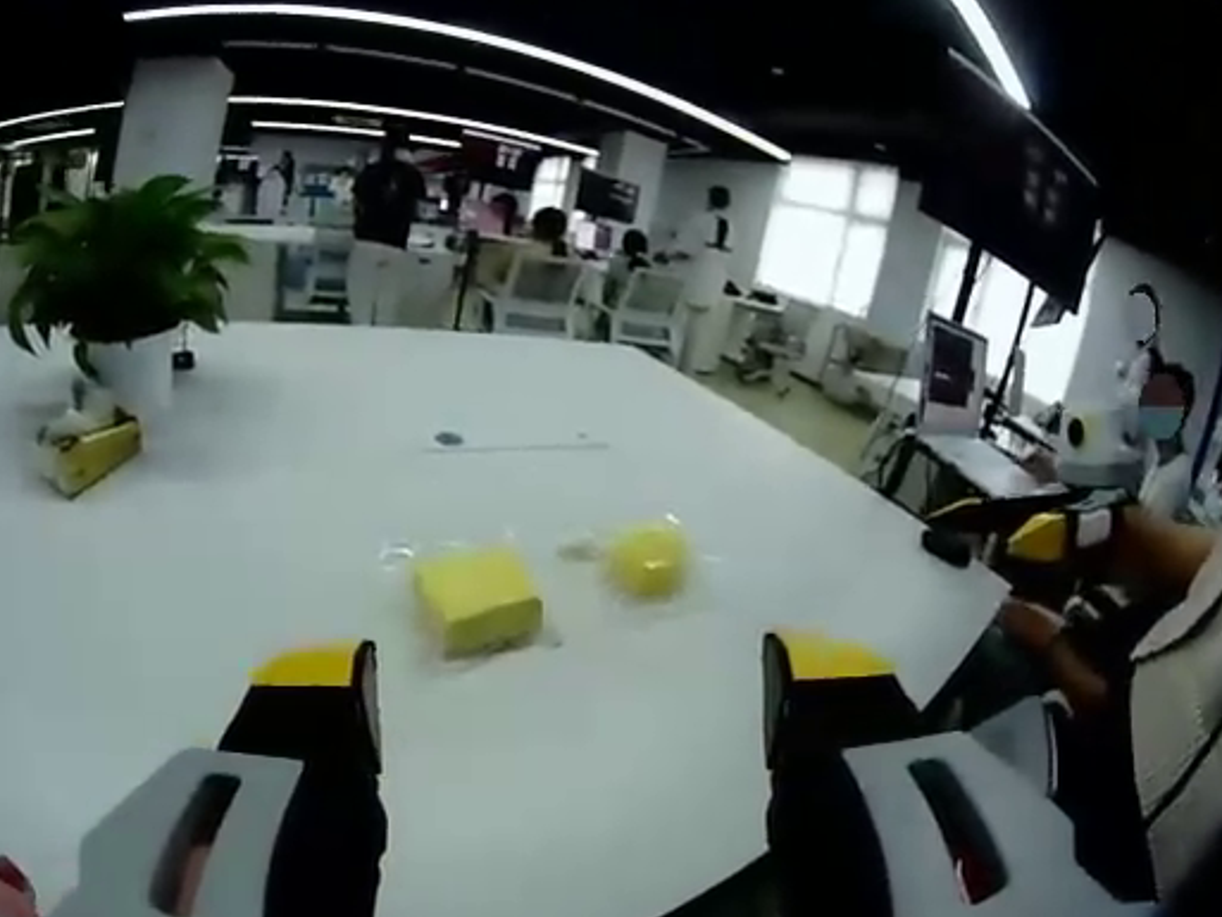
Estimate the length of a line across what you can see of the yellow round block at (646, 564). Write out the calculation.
Physical size ≈ 7.4 cm
Endpoints: (641, 525), (652, 599)
Apparent size = √((652 - 641)² + (599 - 525)²) = 75 px
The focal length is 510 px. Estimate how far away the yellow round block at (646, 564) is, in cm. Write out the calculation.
Depth = focal length × physical size / apparent size = 510 × 7.4 / 75 = 50.3 cm
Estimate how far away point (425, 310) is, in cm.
320.7
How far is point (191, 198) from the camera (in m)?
0.480
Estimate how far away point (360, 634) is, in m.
0.338
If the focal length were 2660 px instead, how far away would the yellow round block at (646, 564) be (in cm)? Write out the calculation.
Depth = focal length × physical size / apparent size = 2660 × 7.4 / 75 = 262.5 cm
